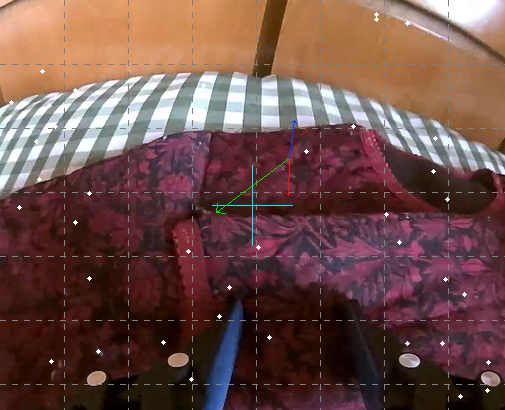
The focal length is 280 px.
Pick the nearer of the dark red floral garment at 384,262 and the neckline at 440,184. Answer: Should be the dark red floral garment.
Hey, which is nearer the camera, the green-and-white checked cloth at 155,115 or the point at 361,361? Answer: The point at 361,361 sits closer.
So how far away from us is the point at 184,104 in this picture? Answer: The camera is 213 mm from the point at 184,104.
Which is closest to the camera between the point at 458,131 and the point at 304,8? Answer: the point at 304,8
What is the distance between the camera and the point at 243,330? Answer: 102 mm from the camera.
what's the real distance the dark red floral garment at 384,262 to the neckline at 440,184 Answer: Just about 111 mm.
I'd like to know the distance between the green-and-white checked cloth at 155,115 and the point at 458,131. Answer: About 342 mm apart.
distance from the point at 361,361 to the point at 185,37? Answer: Straight line: 282 mm.
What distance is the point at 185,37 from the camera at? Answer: It's 233 mm away.
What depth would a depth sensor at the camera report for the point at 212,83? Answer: 241 mm or so.
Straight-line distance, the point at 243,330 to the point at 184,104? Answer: I get 177 mm.
